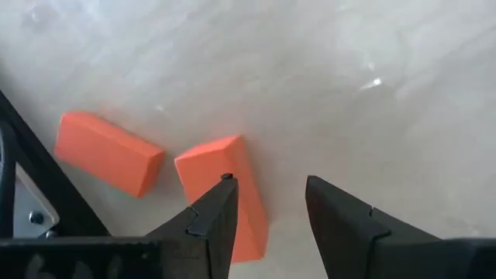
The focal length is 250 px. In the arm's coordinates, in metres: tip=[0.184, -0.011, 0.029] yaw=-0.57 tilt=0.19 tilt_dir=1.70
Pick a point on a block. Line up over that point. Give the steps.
Block: at (95, 146)
Spot straight below the gripper: (276, 158)
Error right in the image ≈ -0.105 m
Error up in the image ≈ 0.009 m
Image right, in the arm's axes = (cos(yaw), sin(yaw)) = (cos(-0.57), sin(-0.57)) = (0.842, -0.540)
Image up, in the arm's axes = (-sin(yaw), cos(yaw)) = (0.540, 0.842)
Move = error right * image right + error up * image up = -0.105 * (0.842, -0.540) + 0.009 * (0.540, 0.842) = (-0.084, 0.064) m
Goal = tip + move = (0.184, -0.011) + (-0.084, 0.064) = (0.100, 0.053) m
Distance to move = sqrt((-0.084)^2 + 0.064^2) = 0.106 m
Already lined up (within 0.02 m)? 0.106 >= 0.02, so no
